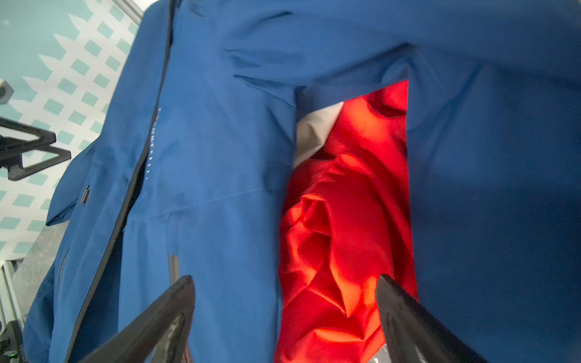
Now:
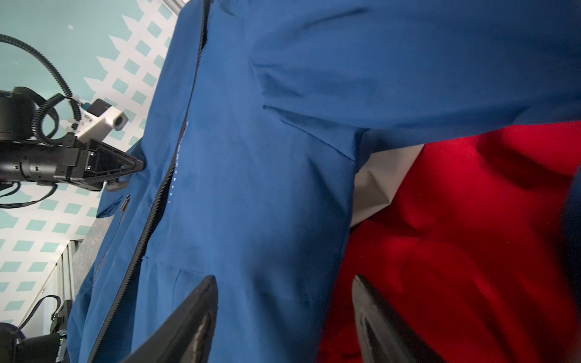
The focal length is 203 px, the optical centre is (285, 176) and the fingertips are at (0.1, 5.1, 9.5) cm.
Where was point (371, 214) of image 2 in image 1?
[312, 155]
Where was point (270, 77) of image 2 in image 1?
[236, 57]
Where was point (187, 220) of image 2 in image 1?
[170, 178]
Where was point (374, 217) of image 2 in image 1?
[313, 156]
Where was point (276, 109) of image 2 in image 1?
[243, 76]
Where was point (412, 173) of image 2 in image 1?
[335, 125]
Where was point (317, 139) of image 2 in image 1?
[271, 95]
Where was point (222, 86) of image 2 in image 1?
[197, 73]
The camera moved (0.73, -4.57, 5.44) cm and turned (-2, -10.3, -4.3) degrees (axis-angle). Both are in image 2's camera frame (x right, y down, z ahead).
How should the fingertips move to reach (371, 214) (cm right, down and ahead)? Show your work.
In image 1: (312, 155)
Lens distortion: small
Corrected for the turn = (312, 155) rotated by (2, 10.3, 4.3) degrees = (353, 150)
Disparity in y = 150 - 214 = -64 px
Pixels from centre = 150 - 176 = -26 px
Depth = (focal length * move down - pixels from centre * move ahead) / disparity = (203 * (-4.57) - (-26) * 5.44) / (-64) = (-927.71 - (-141.44)) / (-64) = -786.27 / (-64) = 12.3 cm
Right of the camera = (x - centre x) * depth / focal length = (371 - 285) * 12.3 / 203 = 5.2 cm
Down from the camera = (y - centre y) * depth / focal length = (214 - 176) * 12.3 / 203 = 2.3 cm
Offset = (right, down, depth) - fingertips = (5.2, 2.3, 12.3) - (0.1, 5.1, 9.5) = (5.1, -2.8, 2.8) cm
Would the fingertips close on that exact spot? no
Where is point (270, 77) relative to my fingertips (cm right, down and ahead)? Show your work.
In image 1: (236, 57)
Lens distortion: small, but non-square pixels can throw off triangulation
Estimated depth ~ 12.0 cm
Right of the camera ~ -0.9 cm
Down from the camera ~ -5.4 cm
Offset = (right, down, depth) - fingertips = (-0.9, -5.4, 12.0) - (0.1, 5.1, 9.5) = (-1.0, -10.5, 2.5) cm
Would the fingertips close on that exact spot? no
